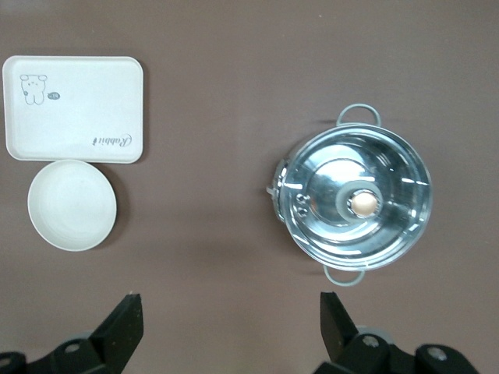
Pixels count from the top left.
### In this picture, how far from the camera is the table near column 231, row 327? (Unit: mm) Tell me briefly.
Estimated at 660 mm.

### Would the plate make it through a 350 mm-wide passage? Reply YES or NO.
YES

